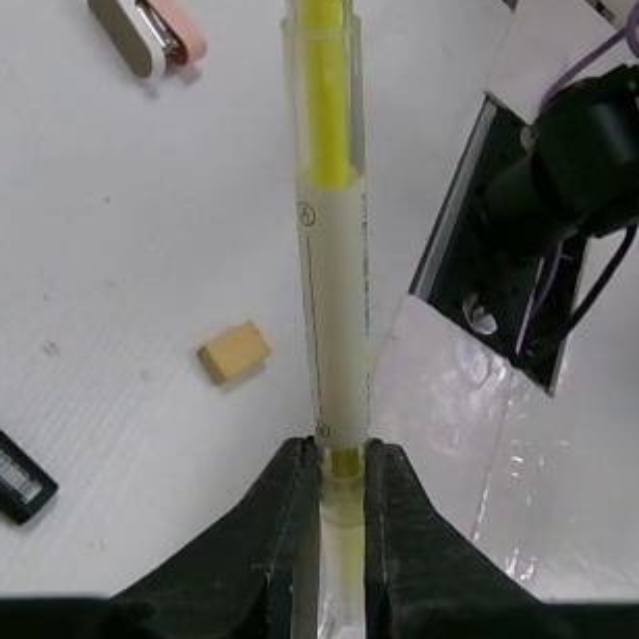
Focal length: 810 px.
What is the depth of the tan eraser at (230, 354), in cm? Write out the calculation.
Physical size: about 3.4 cm
Edges: (206, 367), (263, 338)
Size in the image = sqrt((263 - 206)^2 + (367 - 338)^2) = 64 px
Depth = focal length * physical size / size in the image = 810 * 3.4 / 64 = 43.0 cm
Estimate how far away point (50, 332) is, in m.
0.38
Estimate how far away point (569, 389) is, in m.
0.57
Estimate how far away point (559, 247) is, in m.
0.59
